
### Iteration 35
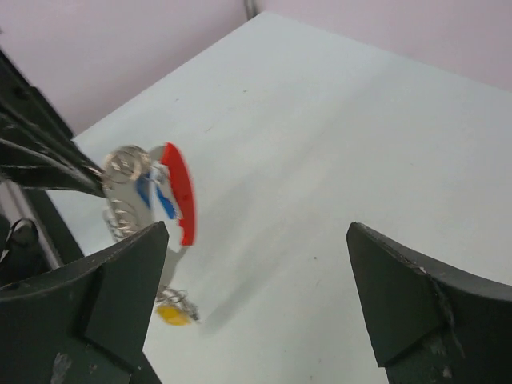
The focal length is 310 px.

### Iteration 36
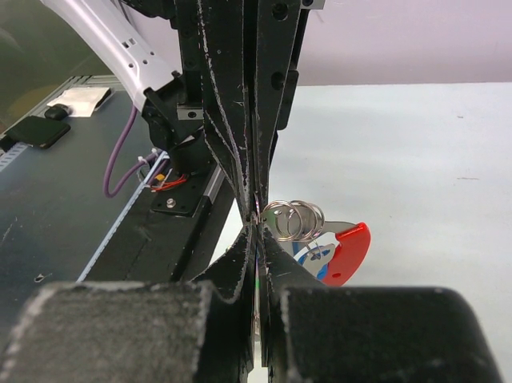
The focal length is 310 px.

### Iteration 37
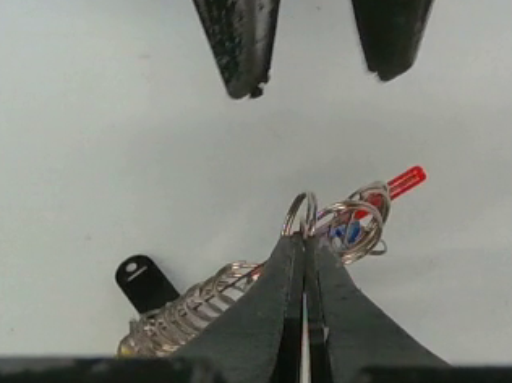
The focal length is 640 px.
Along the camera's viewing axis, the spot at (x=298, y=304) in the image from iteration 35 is 40.1 centimetres out.
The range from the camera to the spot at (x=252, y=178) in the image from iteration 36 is 17.6 centimetres.
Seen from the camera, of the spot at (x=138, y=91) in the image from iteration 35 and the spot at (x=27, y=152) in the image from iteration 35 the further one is the spot at (x=138, y=91) in the image from iteration 35.
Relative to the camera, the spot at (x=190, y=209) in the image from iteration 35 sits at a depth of 29.9 centimetres.
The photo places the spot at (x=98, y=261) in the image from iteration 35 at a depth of 9.7 centimetres.
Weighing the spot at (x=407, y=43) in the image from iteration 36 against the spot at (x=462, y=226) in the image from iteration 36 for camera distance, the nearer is the spot at (x=462, y=226) in the image from iteration 36.
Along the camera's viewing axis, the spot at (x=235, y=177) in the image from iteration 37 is 38.2 centimetres out.
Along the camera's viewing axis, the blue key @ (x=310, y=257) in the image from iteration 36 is 18.7 centimetres out.
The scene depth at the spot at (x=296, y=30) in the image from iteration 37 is 42.9 centimetres.
